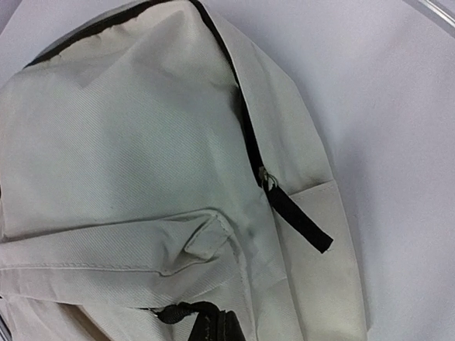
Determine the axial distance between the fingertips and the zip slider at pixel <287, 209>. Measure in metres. 0.067 metres more.
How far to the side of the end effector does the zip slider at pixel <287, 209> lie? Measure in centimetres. Just about 3.6 centimetres right.
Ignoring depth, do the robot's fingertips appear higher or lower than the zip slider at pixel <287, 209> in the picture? In the picture, the robot's fingertips appear lower than the zip slider at pixel <287, 209>.
